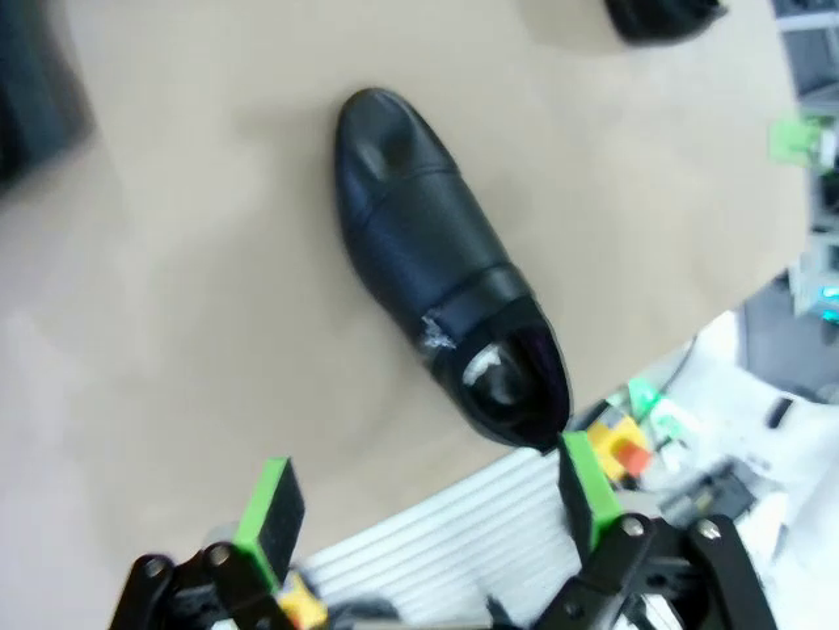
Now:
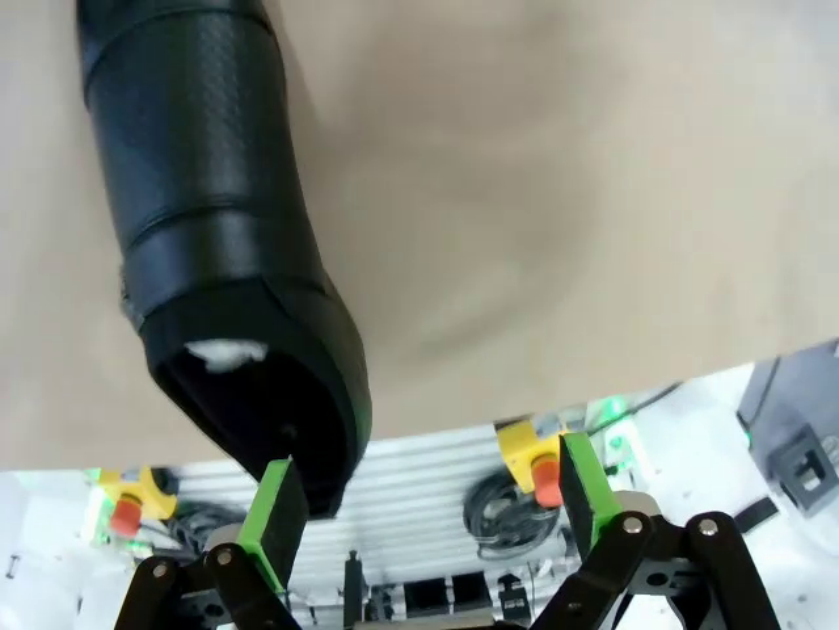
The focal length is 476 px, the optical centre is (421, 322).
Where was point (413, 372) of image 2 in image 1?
hidden
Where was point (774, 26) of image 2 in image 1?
[676, 97]
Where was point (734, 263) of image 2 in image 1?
[698, 245]
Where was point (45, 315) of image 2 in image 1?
[267, 416]
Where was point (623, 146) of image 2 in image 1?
[621, 199]
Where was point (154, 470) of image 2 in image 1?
[302, 580]
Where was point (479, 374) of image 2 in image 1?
[581, 367]
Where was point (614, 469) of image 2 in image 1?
[667, 440]
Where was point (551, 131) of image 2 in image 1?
[586, 203]
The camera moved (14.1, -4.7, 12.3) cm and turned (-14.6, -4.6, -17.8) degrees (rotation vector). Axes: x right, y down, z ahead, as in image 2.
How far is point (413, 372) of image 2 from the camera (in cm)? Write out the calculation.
Match in image 1: hidden, so can't triangulate
Estimated depth ≈ 28.1 cm
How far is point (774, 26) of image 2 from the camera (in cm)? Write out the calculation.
Match in image 1: (676, 97)
Lens distortion: too large to triangulate
Estimated depth ≈ 16.8 cm
